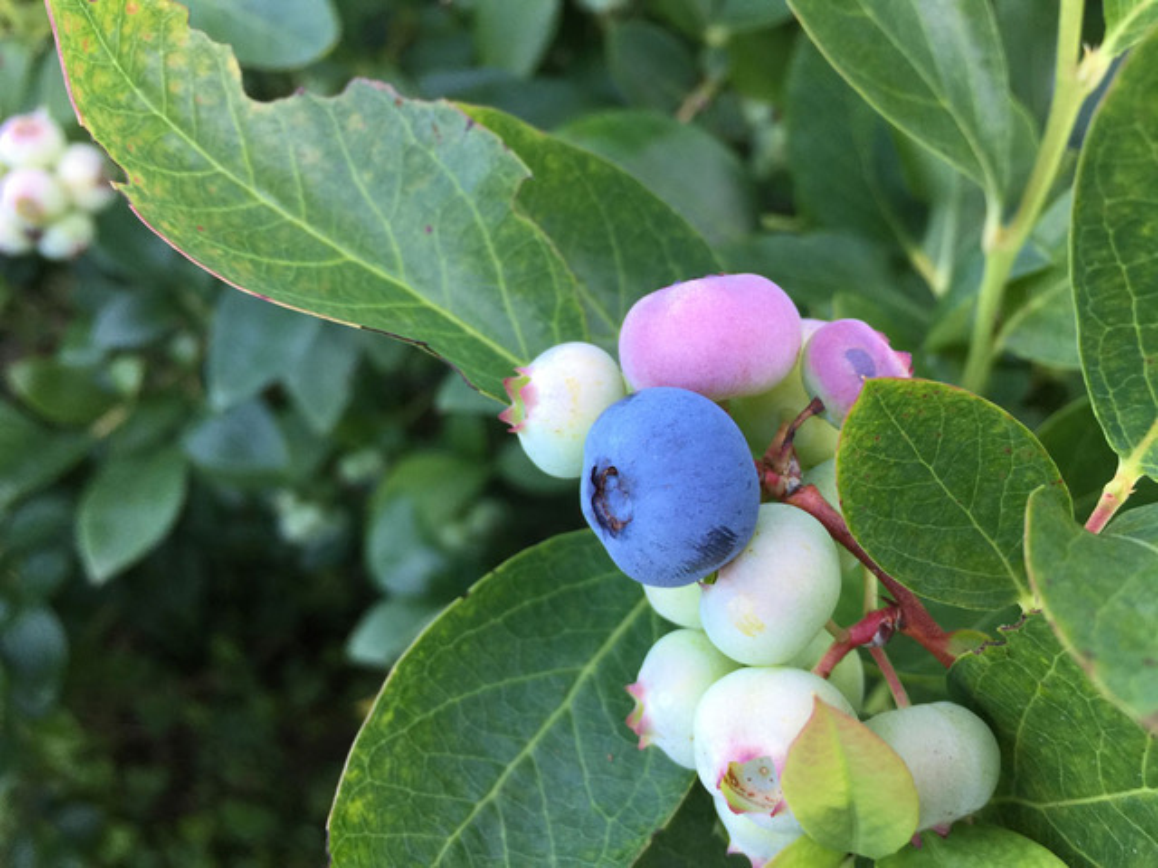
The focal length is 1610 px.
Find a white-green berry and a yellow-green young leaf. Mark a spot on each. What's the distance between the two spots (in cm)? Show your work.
White-green berry: at (561, 404), depth ~ 12.4 cm
Yellow-green young leaf: at (941, 489), depth ~ 12.0 cm
Gap across the image ~ 2.9 cm
Depth gap = 12.4 - 12.0 = 0.4 cm
Straight-line distance = sqrt(gap across the image**2 + depth gap**2) = sqrt(2.9**2 + 0.4**2) = 2.9 cm
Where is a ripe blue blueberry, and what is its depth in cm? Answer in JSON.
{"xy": [668, 485], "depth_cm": 11.3}
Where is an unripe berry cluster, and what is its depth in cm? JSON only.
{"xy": [730, 536], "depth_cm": 11.4}
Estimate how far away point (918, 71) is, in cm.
14.7
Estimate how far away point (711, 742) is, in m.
0.115
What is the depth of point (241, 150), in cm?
13.8
